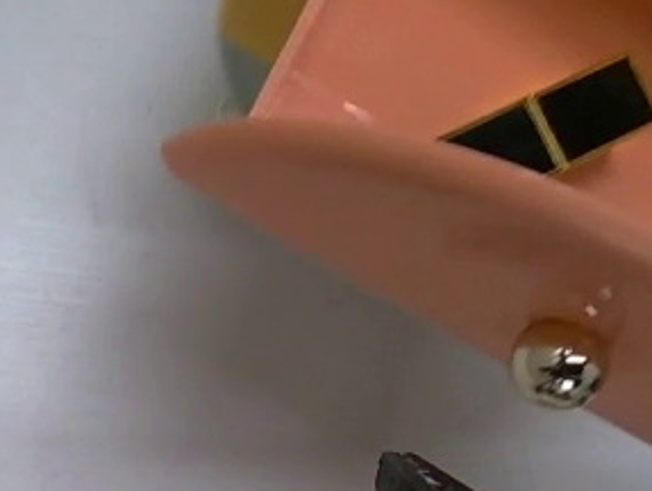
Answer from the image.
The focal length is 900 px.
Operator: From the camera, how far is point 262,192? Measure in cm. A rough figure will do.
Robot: 23 cm.
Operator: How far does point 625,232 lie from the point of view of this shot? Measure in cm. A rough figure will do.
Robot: 19 cm.
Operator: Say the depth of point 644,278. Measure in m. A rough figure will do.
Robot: 0.20 m.
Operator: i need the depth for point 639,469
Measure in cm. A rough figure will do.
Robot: 48 cm.
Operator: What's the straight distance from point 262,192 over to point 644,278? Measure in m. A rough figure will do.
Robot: 0.09 m.
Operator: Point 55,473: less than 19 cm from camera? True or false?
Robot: False.
